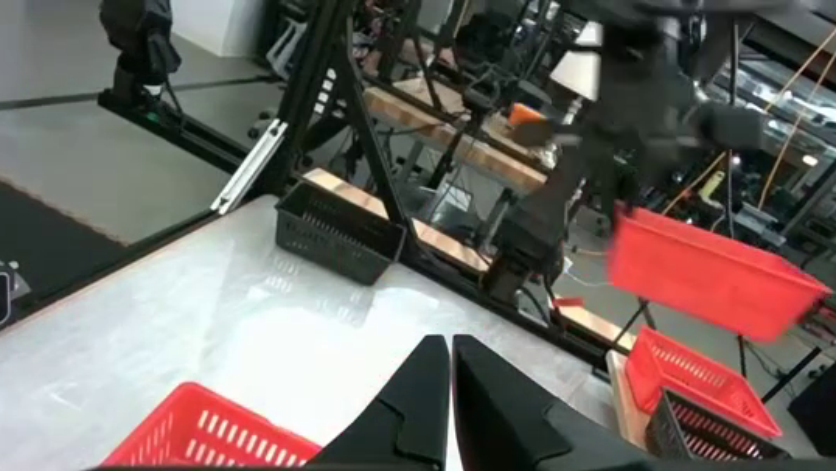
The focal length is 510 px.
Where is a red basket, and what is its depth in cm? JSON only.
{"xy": [689, 269], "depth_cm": 42.7}
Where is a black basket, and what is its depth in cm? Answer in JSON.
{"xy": [361, 254], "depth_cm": 58.9}
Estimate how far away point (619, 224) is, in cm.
42.9
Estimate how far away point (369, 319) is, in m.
0.56
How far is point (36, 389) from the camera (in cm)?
32.8
